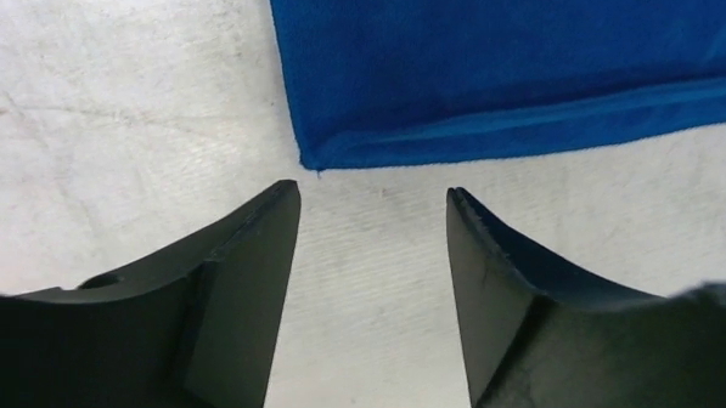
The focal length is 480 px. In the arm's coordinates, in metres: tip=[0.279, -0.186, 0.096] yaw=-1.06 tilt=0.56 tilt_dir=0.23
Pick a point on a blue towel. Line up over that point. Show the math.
Blue towel: at (482, 0)
Going straight down, the gripper lands at: (350, 119)
Error right in the picture ≈ 0.059 m
Error up in the picture ≈ 0.052 m
Picture right, in the arm's axes = (cos(yaw), sin(yaw)) = (cos(-1.06), sin(-1.06)) = (0.489, -0.872)
Picture up, in the arm's axes = (-sin(yaw), cos(yaw)) = (0.872, 0.489)
Move = error right × picture right + error up × picture up = 0.059 × (0.489, -0.872) + 0.052 × (0.872, 0.489) = (0.074, -0.026) m
Target = tip + move = (0.279, -0.186) + (0.074, -0.026) = (0.353, -0.212) m
Length of the move = √(0.074² + (-0.026)²) = 0.078 m
Lined up already (within 0.02 m)? 0.078 ≥ 0.02, so no
